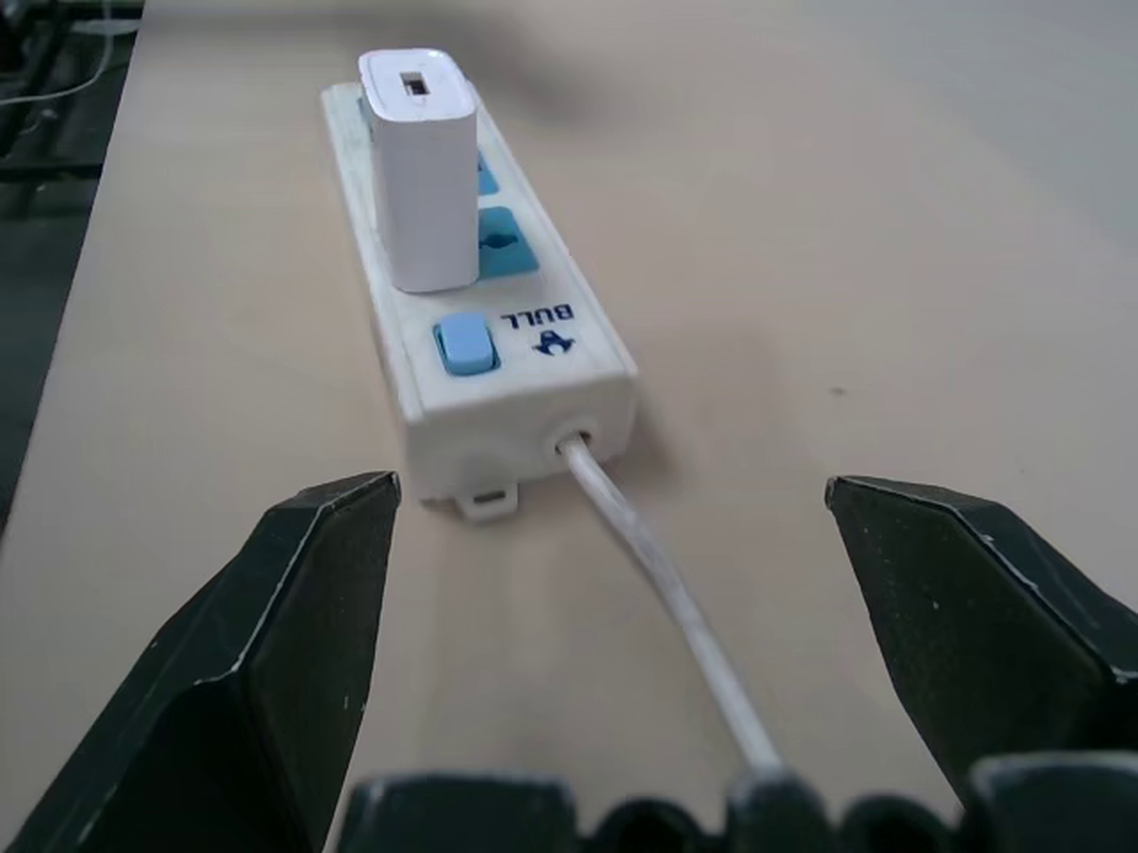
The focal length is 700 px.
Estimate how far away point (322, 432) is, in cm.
19.5
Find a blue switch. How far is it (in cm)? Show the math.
Position in the image: (464, 342)
Opposite edges: (441, 352), (490, 336)
Size in pixels = sqrt((490 - 441)^2 + (352 - 336)^2) = 52 px
Real size: about 1.2 cm
Depth = focal length * real size / size in pixels = 700 * 1.2 / 52 = 16.2 cm
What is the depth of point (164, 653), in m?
0.059
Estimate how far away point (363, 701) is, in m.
0.084
